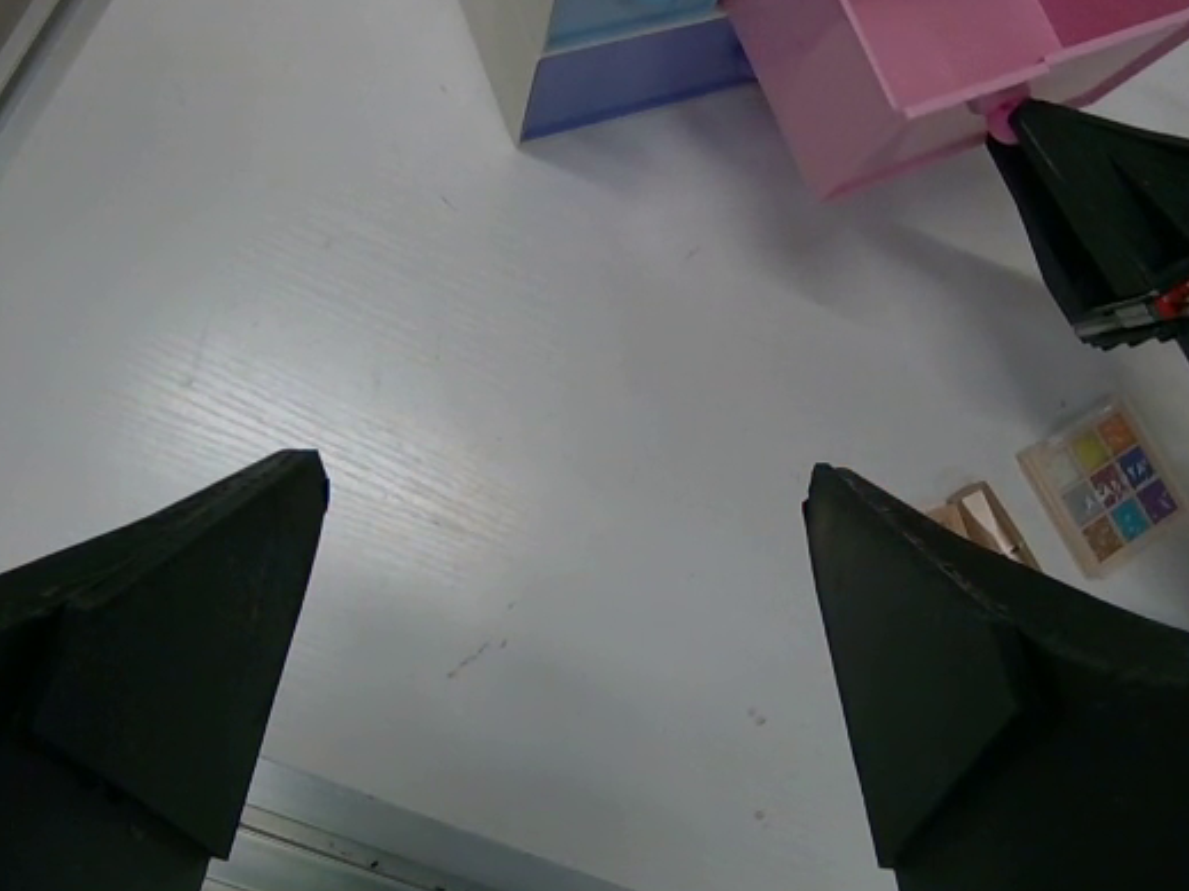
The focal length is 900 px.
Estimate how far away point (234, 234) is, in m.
0.390
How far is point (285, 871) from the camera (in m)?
0.345
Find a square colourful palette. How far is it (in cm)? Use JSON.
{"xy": [1103, 486], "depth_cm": 44.5}
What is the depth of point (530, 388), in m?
0.401
